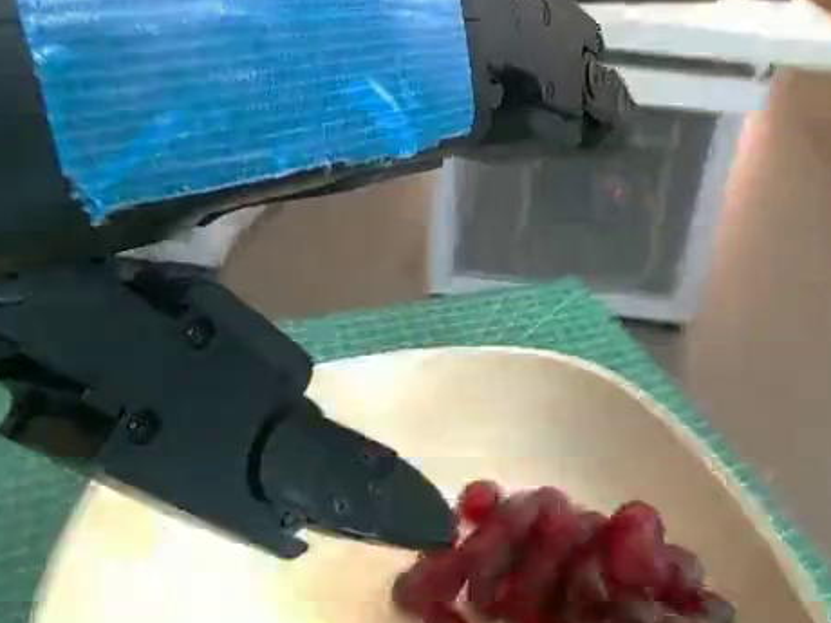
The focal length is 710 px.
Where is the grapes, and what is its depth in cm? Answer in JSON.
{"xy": [580, 593], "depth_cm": 24.6}
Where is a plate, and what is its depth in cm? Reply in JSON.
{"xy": [176, 607], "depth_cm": 24.7}
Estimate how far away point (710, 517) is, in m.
0.26
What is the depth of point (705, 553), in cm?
26.0
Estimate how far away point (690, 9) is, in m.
1.21
